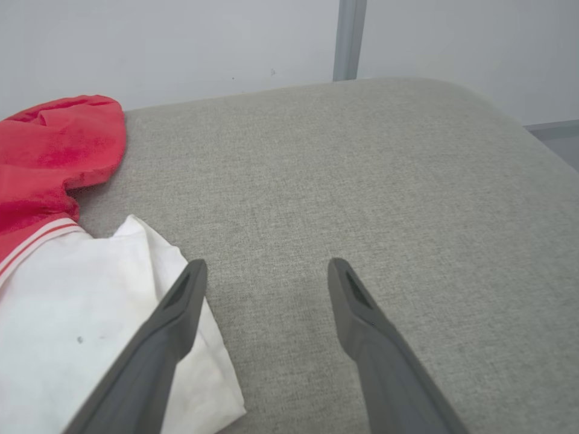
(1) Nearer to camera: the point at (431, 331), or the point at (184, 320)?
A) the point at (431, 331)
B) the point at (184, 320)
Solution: B
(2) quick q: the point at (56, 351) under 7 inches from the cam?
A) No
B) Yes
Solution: B
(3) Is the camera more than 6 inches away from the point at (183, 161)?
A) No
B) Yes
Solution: B
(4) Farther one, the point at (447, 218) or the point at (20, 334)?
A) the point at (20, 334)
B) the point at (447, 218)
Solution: B
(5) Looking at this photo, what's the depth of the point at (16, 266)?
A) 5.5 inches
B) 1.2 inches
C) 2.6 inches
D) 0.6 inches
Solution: A
